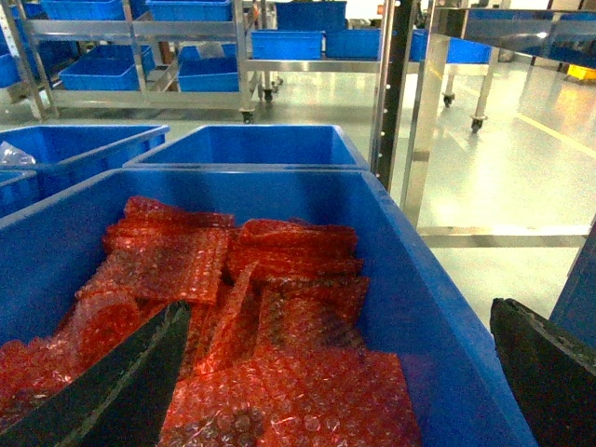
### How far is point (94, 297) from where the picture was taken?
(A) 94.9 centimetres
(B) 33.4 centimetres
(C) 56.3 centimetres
(B) 33.4 centimetres

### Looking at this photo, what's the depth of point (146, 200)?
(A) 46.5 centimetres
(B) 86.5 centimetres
(A) 46.5 centimetres

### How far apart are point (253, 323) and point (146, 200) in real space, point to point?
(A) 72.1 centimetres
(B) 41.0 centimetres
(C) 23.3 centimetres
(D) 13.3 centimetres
(C) 23.3 centimetres

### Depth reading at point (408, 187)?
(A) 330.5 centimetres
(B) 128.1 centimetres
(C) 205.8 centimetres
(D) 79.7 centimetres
(D) 79.7 centimetres

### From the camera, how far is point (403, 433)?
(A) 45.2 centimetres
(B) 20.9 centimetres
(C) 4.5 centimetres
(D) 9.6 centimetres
(B) 20.9 centimetres

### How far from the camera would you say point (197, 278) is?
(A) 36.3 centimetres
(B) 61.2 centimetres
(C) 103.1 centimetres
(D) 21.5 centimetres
(A) 36.3 centimetres

